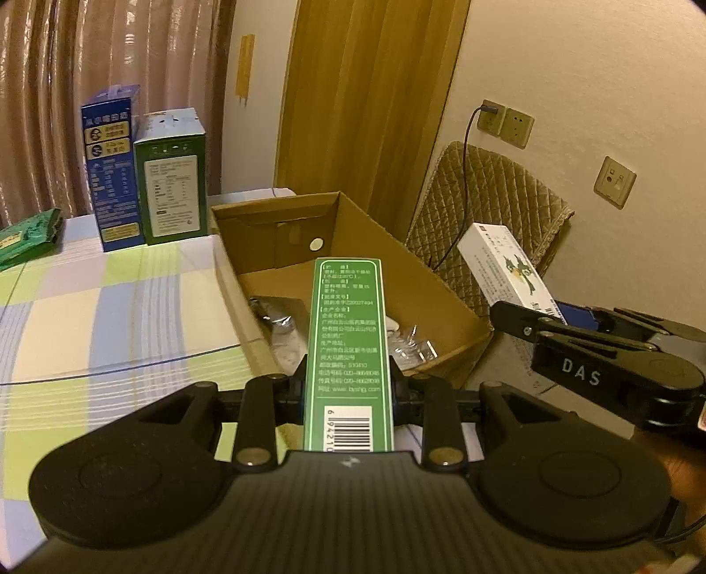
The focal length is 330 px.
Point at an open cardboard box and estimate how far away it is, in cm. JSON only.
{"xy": [375, 247], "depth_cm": 47.3}
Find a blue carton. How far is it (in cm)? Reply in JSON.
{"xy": [110, 163], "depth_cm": 41.1}
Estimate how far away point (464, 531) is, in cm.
4.0
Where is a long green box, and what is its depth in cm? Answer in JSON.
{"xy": [348, 335], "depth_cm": 12.1}
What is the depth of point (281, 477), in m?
0.055
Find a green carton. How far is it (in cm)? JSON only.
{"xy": [174, 176], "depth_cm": 48.5}
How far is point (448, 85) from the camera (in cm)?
83.5
